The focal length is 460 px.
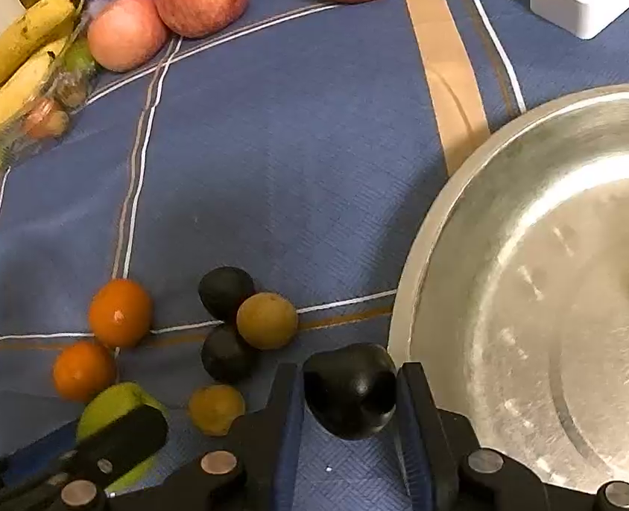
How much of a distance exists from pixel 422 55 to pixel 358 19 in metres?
0.066

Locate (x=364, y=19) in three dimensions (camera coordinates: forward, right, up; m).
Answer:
(0.278, 0.032, 0.159)

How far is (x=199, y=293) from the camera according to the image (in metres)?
0.214

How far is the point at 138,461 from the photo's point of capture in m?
0.145

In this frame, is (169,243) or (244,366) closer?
(244,366)

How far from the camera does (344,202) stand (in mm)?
224

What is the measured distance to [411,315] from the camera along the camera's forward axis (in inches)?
6.30

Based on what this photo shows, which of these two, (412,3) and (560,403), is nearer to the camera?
(560,403)

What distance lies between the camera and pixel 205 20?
318 millimetres

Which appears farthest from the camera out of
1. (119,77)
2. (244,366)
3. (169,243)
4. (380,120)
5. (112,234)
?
(119,77)

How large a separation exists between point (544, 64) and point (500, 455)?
0.220 metres

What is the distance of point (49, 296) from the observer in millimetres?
282

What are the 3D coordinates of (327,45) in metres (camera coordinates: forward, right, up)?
(0.278, 0.007, 0.137)

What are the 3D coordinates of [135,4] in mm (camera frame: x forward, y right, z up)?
(323, -154, 210)

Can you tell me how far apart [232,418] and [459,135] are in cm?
17.1

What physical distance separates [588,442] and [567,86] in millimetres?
177

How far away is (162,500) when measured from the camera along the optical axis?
6.9 centimetres

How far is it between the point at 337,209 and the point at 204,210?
0.082m

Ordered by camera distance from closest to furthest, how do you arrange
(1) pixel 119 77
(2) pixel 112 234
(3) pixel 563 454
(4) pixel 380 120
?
(3) pixel 563 454
(4) pixel 380 120
(2) pixel 112 234
(1) pixel 119 77

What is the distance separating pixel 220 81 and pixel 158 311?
166 mm

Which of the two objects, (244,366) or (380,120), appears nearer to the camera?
(244,366)

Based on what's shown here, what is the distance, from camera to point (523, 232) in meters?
0.184

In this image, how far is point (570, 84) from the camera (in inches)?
8.05
